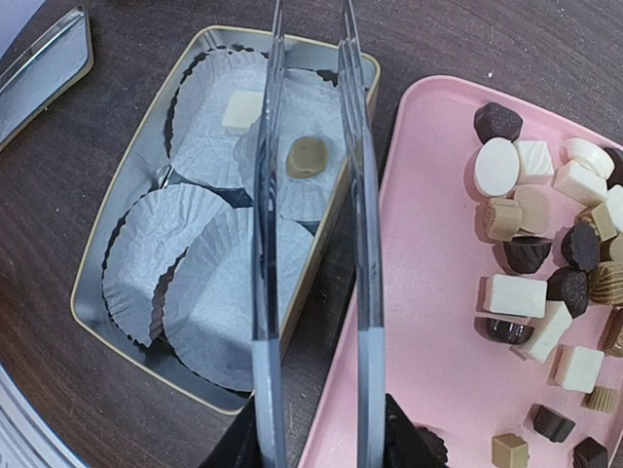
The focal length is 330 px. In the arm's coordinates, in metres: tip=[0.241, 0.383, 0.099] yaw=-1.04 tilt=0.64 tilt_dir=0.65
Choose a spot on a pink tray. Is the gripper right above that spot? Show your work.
Pink tray: pixel (459, 384)
Spot straight below the gripper: (334, 367)
Offset right in the image ≈ 0.071 m
Offset up in the image ≈ -0.019 m
Image right, in the arm's axes = (cos(yaw), sin(yaw)) = (cos(-1.04), sin(-1.04)) = (0.506, -0.862)
Image up, in the arm's axes = (-sin(yaw), cos(yaw)) = (0.862, 0.506)
Move = offset right × image right + offset up × image up = 0.071 × (0.506, -0.862) + (-0.019) × (0.862, 0.506) = (0.020, -0.071) m
Goal = tip + move = (0.241, 0.383) + (0.020, -0.071) = (0.261, 0.312) m
Length of the move = √(0.020² + (-0.071)²) = 0.074 m
Lined up (within 0.02 m)? 0.074 ≥ 0.02, so no
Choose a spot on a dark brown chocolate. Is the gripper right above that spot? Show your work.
Dark brown chocolate: pixel (494, 119)
Spot straight below the gripper: (334, 367)
Offset right in the image ≈ 0.104 m
Offset up in the image ≈ 0.136 m
Image right, in the arm's axes = (cos(yaw), sin(yaw)) = (cos(-1.04), sin(-1.04)) = (0.506, -0.862)
Image up, in the arm's axes = (-sin(yaw), cos(yaw)) = (0.862, 0.506)
Move = offset right × image right + offset up × image up = 0.104 × (0.506, -0.862) + 0.136 × (0.862, 0.506) = (0.170, -0.021) m
Goal = tip + move = (0.241, 0.383) + (0.170, -0.021) = (0.411, 0.362) m
Length of the move = √(0.170² + (-0.021)²) = 0.171 m
Lined up (within 0.02 m)? 0.171 ≥ 0.02, so no
